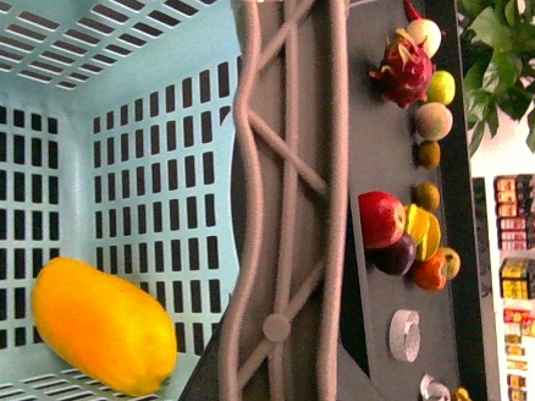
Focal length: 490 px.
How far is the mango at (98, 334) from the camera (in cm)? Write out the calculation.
Physical size ≈ 6.5 cm
Edges: (79, 369), (129, 281)
Size in the image = sqrt((129 - 79)^2 + (369 - 281)^2) = 101 px
Distance from the camera = focal length * physical size / size in the image = 490 * 6.5 / 101 = 31.5 cm
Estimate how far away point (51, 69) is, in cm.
33.7
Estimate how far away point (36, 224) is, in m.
0.346
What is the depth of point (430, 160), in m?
1.120
